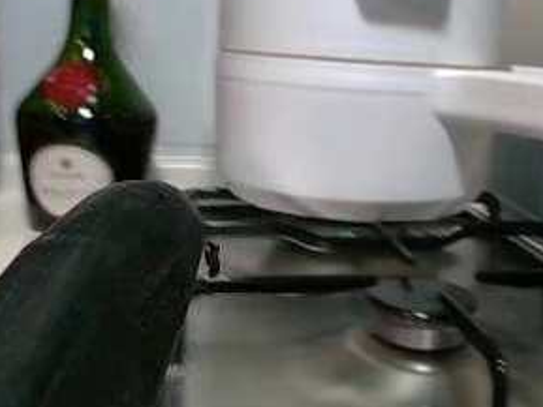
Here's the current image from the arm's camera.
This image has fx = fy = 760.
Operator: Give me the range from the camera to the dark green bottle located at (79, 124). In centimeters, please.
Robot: about 54.4 centimeters
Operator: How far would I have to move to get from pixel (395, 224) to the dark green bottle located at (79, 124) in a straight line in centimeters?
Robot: about 23.5 centimeters
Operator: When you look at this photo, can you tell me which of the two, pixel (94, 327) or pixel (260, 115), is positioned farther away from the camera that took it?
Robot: pixel (260, 115)
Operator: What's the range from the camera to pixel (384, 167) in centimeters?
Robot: about 43.2 centimeters
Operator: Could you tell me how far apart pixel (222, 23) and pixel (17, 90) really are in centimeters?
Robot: about 23.7 centimeters
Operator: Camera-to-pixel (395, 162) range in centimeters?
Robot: about 43.2 centimeters
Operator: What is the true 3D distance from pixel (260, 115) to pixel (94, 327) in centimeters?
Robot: about 38.6 centimeters
